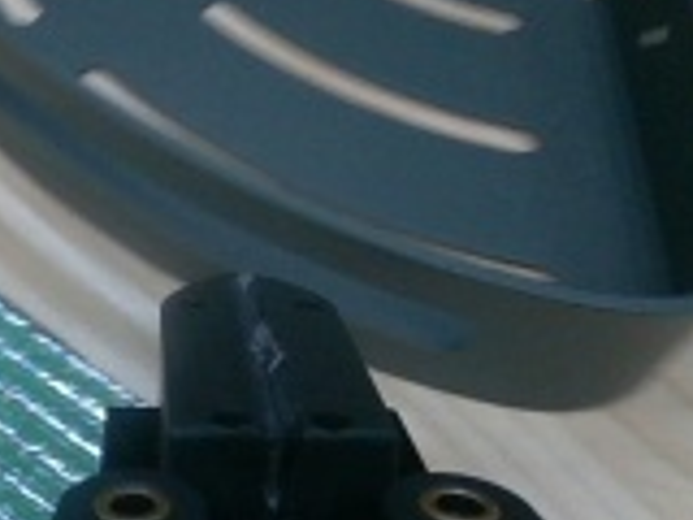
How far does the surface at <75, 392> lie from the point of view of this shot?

Roughly 17.6 centimetres

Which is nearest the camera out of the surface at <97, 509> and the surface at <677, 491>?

The surface at <97, 509>

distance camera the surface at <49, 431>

Roughly 17.0 centimetres

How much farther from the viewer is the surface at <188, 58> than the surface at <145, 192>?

Roughly 4.4 centimetres

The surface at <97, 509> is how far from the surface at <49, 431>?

Roughly 10.7 centimetres

